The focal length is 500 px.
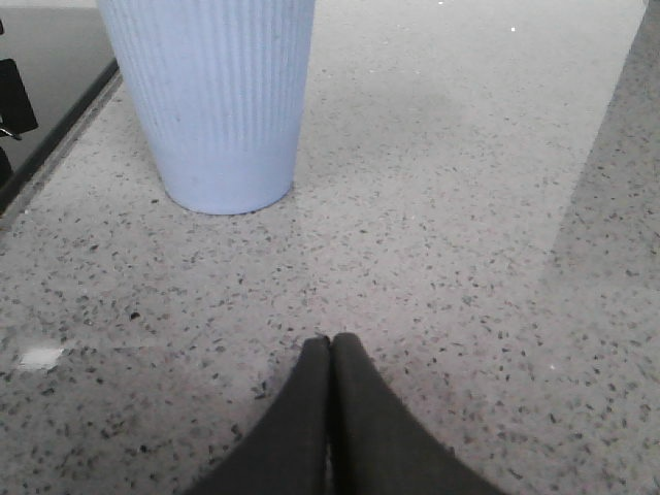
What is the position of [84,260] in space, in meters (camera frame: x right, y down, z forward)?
(-0.090, 0.008, 0.183)

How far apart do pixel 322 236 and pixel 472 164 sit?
0.096 metres

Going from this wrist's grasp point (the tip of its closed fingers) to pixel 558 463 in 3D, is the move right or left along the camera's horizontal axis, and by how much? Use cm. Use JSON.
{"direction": "right", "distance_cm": 5.7}

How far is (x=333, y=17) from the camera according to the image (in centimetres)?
44.5

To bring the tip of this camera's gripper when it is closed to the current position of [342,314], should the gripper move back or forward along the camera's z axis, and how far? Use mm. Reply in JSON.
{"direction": "forward", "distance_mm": 51}

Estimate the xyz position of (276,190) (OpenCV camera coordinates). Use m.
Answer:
(-0.024, -0.020, 0.213)

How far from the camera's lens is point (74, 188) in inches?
8.61

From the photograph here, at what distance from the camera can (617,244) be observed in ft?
0.671

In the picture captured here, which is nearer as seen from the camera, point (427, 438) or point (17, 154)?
point (427, 438)

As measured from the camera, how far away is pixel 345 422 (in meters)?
0.081

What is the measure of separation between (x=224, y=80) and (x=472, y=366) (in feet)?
0.382

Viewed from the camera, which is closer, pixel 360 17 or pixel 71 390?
pixel 71 390

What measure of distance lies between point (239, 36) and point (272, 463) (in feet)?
0.398

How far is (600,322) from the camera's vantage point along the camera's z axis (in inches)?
6.73

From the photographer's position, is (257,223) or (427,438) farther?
(257,223)

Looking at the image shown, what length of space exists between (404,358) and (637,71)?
327 mm

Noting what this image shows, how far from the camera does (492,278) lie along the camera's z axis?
0.608ft

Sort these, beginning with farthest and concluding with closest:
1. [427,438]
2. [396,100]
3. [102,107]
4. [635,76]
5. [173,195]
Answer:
[635,76]
[396,100]
[102,107]
[173,195]
[427,438]

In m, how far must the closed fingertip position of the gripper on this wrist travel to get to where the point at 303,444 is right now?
0.045

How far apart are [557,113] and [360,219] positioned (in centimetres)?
16.5

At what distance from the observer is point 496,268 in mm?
190

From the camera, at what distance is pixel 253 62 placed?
0.515ft

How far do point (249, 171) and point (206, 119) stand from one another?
0.031 meters

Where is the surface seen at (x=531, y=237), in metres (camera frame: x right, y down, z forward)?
(0.080, 0.000, 0.206)

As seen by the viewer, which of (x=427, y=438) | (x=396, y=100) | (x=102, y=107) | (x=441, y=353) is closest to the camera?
(x=427, y=438)

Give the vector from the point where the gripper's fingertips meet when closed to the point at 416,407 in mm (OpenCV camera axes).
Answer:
(22, 16, 25)

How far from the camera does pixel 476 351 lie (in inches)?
6.24
